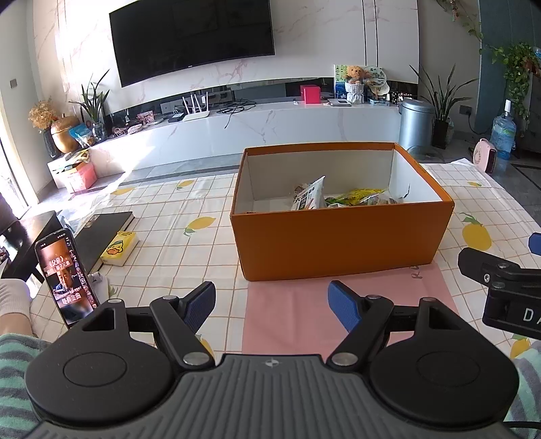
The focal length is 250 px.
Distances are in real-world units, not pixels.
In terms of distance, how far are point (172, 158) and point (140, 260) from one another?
153.3 cm

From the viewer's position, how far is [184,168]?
165.9 centimetres

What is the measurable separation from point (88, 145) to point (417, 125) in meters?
2.480

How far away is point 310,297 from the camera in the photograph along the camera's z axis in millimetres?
311

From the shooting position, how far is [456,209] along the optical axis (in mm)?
427

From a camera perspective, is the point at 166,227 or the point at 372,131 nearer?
the point at 166,227

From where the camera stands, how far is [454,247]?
34.9 cm

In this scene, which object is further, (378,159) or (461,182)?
(461,182)

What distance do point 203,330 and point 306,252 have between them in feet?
0.524

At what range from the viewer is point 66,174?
1.529 m

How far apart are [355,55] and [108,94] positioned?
197.7 centimetres

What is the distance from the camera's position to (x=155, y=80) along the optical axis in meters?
1.551

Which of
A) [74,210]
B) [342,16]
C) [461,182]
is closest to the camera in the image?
[461,182]

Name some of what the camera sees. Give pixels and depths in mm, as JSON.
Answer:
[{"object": "open orange box", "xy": [338, 236], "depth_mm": 291}, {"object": "pink mat", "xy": [304, 314], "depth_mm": 293}, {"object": "phone", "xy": [64, 277], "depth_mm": 249}, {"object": "yellow packet", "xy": [120, 248], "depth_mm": 390}, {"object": "white snack bag", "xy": [309, 194], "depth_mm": 380}, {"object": "black book", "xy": [101, 233], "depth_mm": 443}]

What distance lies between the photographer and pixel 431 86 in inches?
59.92

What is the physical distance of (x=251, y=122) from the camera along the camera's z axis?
62.81 inches

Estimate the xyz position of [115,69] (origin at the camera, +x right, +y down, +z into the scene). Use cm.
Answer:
(-123.8, -123.9, 142.9)

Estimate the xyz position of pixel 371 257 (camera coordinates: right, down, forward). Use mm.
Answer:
(132, 42, 314)
